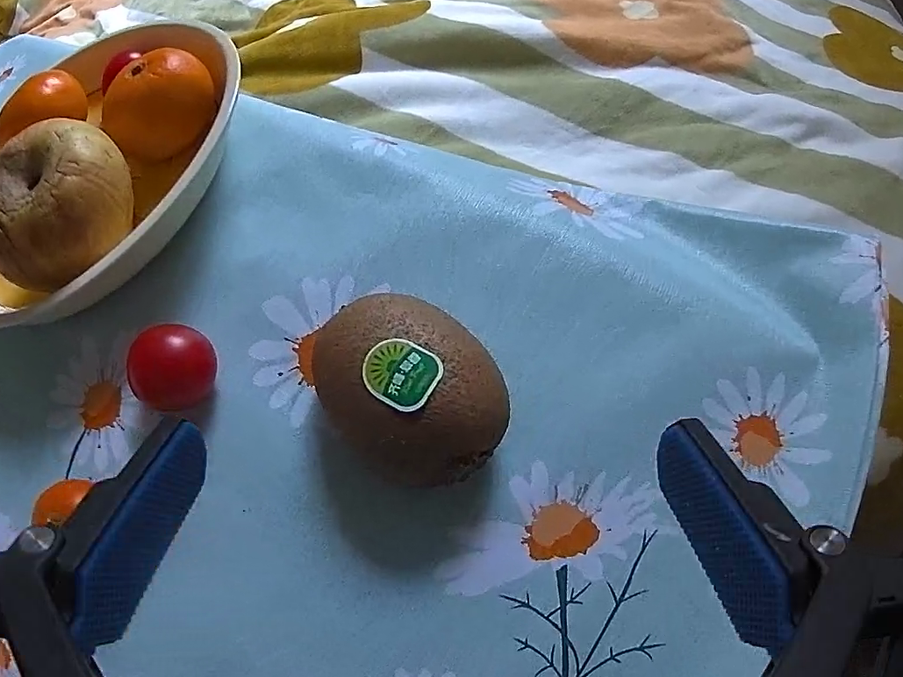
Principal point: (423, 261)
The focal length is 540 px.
(1) in camera coordinates (x right, y down, z forward), what is the position of the kiwi? use mm.
Solution: (-5, 30, 139)
